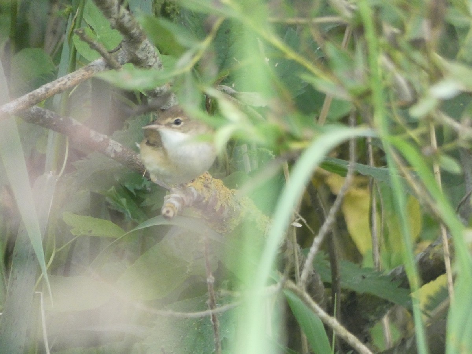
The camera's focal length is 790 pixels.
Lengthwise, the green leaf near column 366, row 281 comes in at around 0.112 m.
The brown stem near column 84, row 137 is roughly 0.020 m across.
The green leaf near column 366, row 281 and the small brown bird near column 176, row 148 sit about 0.263 m from each other.
